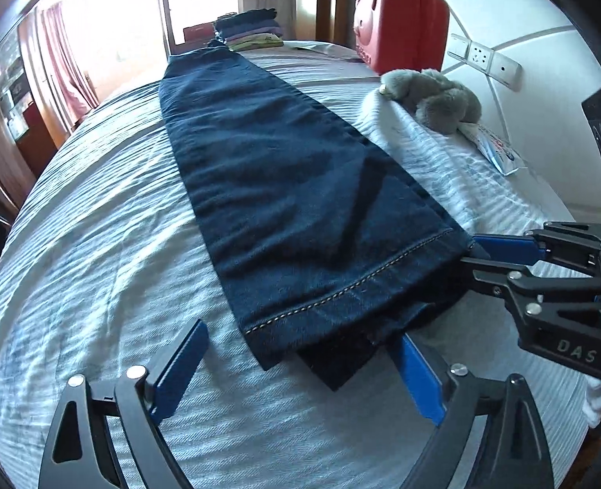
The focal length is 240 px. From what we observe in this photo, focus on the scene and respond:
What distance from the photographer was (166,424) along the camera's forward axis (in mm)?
87

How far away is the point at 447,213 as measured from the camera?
0.490ft

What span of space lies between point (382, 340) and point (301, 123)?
209 mm

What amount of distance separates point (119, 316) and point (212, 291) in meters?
0.071

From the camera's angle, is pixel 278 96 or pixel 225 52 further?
pixel 225 52

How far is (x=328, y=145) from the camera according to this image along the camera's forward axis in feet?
0.648

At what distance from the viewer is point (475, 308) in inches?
4.88

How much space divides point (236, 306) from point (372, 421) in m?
0.092

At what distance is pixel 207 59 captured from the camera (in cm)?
42.7

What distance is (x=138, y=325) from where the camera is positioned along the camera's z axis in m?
0.118

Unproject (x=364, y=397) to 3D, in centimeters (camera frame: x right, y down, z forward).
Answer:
(3.3, 7.5, 9.9)

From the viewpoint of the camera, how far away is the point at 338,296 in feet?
0.373

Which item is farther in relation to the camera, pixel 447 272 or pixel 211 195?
pixel 211 195

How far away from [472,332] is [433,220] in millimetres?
77

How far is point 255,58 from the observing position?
0.512m

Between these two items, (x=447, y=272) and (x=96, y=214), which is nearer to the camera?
(x=447, y=272)

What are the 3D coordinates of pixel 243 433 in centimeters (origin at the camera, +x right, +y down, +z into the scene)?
(-2.7, 9.1, 8.8)

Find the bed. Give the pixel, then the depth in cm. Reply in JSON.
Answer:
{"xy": [101, 263], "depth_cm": 14.3}
